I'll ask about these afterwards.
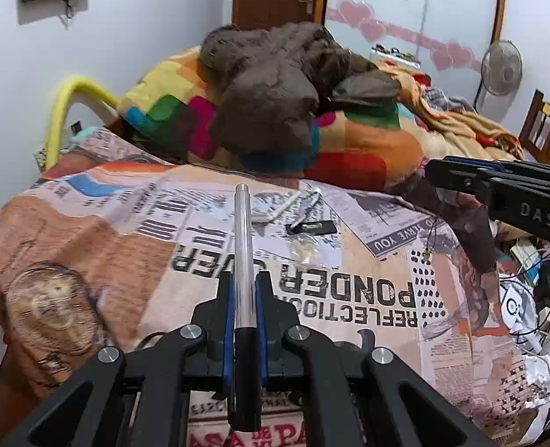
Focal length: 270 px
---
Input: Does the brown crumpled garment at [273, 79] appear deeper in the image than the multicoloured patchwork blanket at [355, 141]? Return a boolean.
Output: false
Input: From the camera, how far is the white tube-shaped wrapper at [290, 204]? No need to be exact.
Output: 42 cm
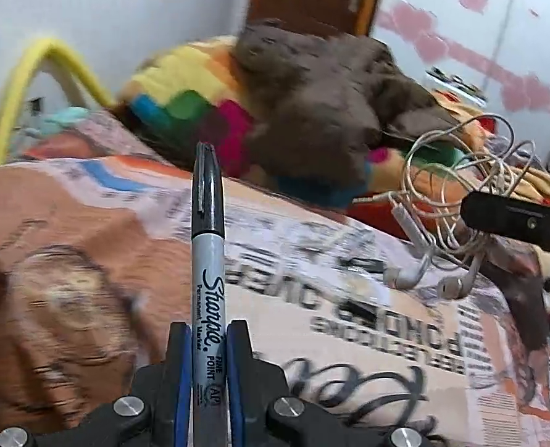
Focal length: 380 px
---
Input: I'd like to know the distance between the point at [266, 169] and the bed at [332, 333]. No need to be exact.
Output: 36 cm
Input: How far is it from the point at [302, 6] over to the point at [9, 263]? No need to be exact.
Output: 287 cm
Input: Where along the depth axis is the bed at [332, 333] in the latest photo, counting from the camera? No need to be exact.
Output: 40 cm
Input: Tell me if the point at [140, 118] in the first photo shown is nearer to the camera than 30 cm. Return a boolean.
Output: false
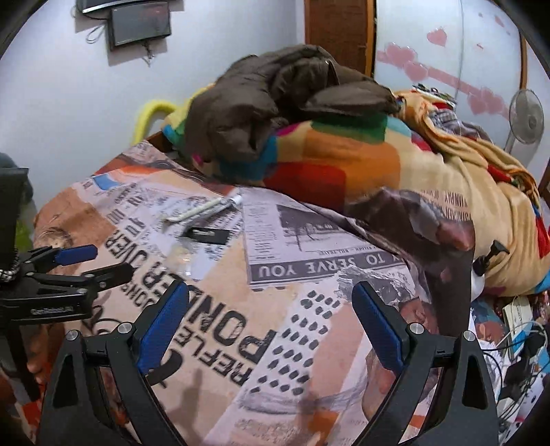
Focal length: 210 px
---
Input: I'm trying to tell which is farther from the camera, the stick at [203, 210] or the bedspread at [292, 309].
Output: the stick
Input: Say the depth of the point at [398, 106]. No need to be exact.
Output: 38 cm
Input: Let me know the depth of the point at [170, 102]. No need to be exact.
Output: 112 cm
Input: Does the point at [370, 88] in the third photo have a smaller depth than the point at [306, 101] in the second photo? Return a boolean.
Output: true
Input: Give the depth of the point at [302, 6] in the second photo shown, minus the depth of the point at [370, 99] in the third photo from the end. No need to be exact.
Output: 204 cm
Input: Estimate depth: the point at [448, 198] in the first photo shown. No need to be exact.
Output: 49 cm
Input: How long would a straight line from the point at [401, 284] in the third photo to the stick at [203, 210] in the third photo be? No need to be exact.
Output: 31 cm
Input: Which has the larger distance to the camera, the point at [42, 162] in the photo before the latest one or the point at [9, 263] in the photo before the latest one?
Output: the point at [42, 162] in the photo before the latest one
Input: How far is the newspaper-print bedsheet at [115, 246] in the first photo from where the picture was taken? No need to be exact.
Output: 33 cm
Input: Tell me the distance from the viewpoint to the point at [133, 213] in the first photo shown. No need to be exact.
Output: 37 cm
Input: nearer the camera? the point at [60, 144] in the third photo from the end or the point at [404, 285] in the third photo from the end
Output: the point at [404, 285] in the third photo from the end
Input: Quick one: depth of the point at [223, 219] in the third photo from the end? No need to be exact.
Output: 39 cm
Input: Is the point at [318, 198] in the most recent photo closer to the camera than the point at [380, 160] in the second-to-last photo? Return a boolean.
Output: true
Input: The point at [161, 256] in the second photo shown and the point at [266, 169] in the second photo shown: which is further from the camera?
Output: the point at [266, 169] in the second photo shown
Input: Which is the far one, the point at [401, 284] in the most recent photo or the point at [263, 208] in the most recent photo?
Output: the point at [263, 208] in the most recent photo
